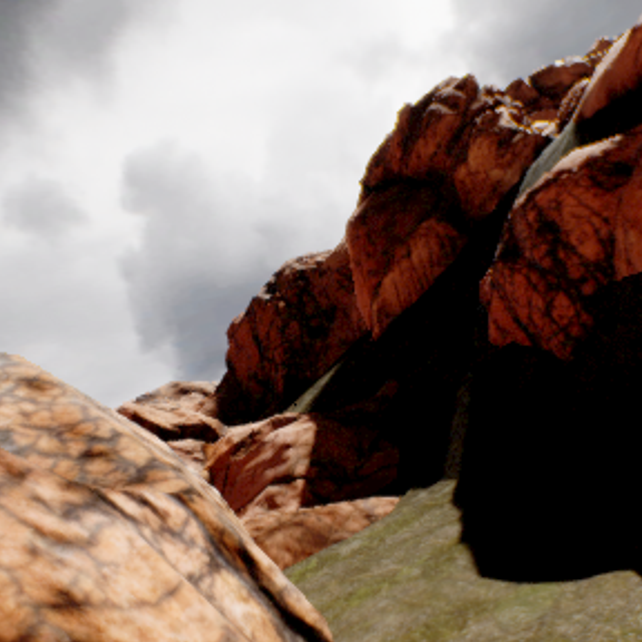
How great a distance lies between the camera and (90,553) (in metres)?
5.54

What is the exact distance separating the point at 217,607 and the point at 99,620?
1621 mm

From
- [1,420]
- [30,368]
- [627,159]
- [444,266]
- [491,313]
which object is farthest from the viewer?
[444,266]

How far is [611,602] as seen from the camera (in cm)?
1021

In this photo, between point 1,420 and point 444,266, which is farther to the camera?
point 444,266

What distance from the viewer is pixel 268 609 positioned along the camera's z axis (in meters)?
7.10

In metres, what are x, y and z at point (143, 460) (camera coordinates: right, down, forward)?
(-2.11, 1.67, 8.21)

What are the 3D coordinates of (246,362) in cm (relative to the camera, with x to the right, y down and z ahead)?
(-621, 357, 5771)

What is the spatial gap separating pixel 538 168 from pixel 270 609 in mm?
21773

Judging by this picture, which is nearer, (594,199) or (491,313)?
(594,199)

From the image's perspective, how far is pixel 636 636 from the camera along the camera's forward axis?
9137mm

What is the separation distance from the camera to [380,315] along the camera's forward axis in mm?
35337

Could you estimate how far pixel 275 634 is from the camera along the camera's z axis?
22.5 feet

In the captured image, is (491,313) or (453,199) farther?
(453,199)

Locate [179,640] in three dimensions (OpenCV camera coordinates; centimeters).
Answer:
(-112, 254, 535)

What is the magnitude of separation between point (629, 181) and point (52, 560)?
1537 cm

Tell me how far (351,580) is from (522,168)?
19.7m

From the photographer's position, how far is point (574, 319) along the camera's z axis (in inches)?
680

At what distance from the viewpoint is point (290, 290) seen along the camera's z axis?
55.8 m

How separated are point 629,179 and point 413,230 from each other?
688 inches

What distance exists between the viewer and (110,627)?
500cm

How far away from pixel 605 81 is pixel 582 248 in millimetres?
6116

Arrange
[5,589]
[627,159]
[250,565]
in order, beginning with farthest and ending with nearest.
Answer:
[627,159], [250,565], [5,589]
